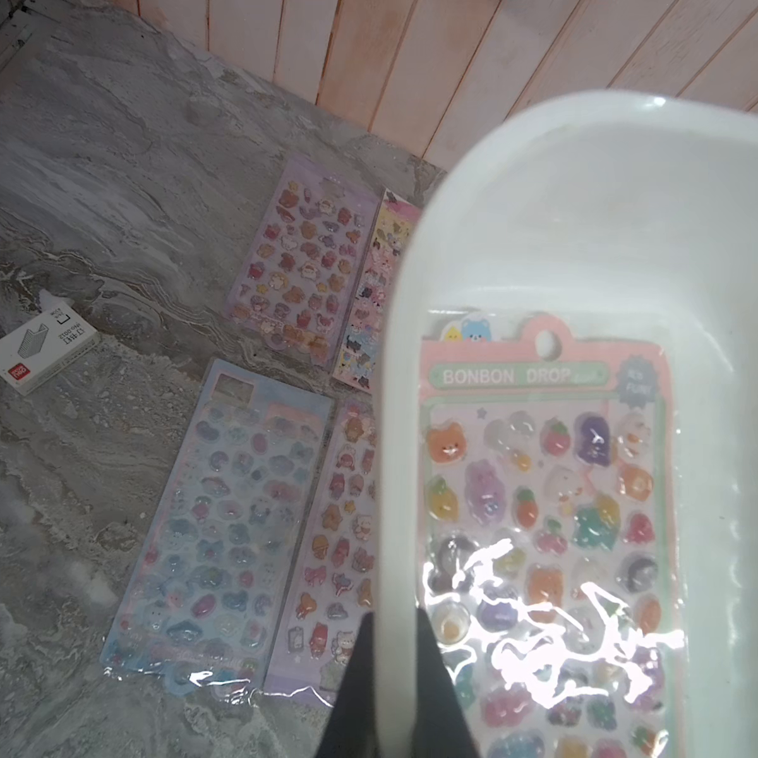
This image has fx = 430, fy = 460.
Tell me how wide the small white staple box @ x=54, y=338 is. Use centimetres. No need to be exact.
4 centimetres

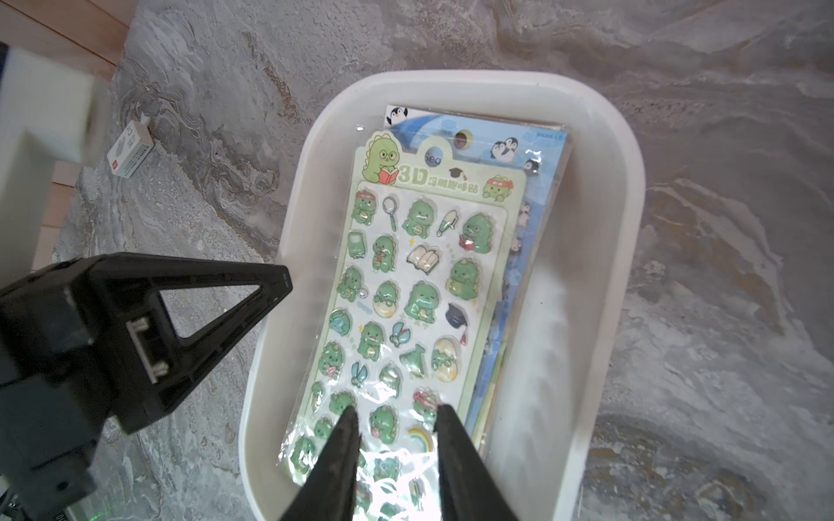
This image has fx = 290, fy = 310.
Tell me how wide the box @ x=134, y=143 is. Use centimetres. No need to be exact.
4 centimetres

